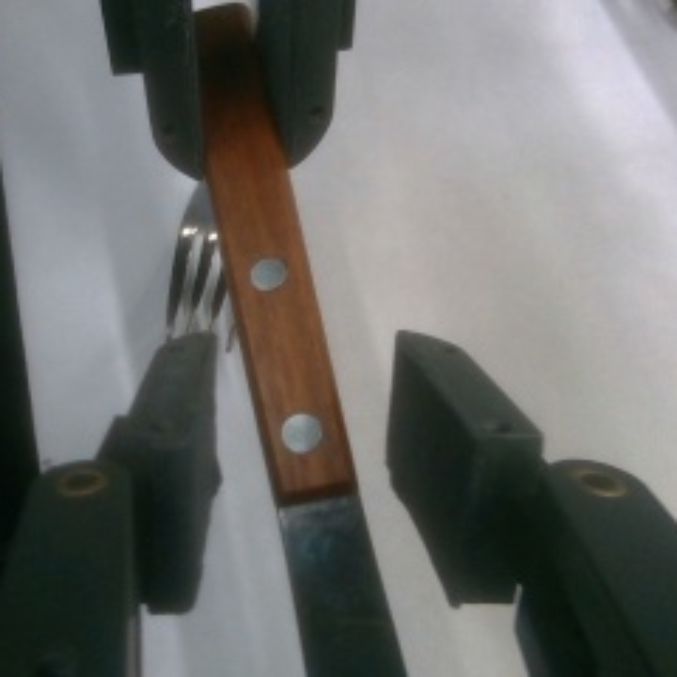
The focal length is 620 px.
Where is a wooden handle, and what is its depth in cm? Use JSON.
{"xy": [266, 260], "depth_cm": 10.1}
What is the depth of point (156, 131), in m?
0.107
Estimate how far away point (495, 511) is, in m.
0.071
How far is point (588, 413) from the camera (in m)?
0.163
